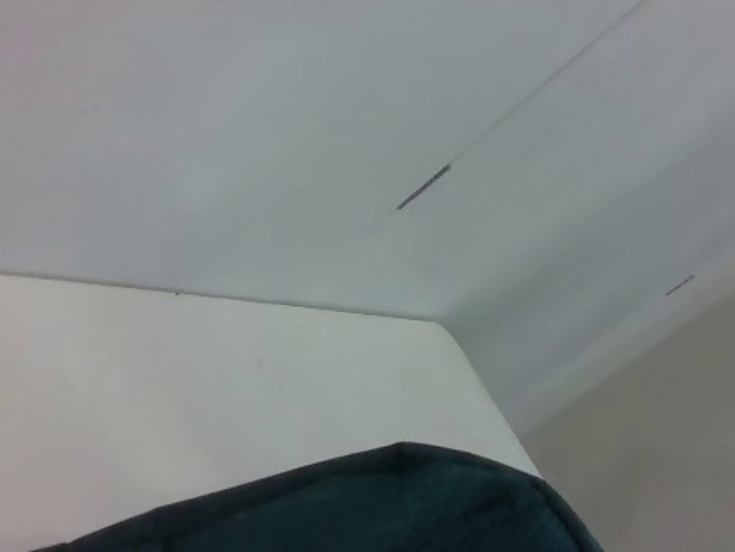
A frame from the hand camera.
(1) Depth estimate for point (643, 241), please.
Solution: 38.4 inches
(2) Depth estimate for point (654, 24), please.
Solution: 23.4 inches
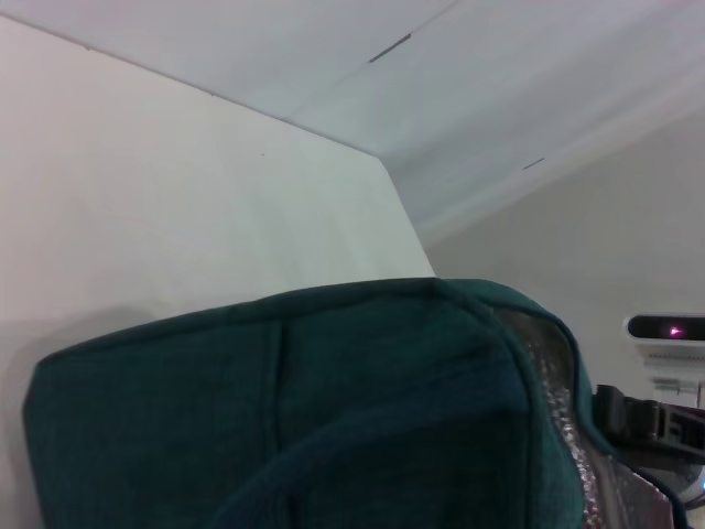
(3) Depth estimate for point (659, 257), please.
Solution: 53.4 inches
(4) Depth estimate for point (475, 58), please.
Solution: 26.6 inches
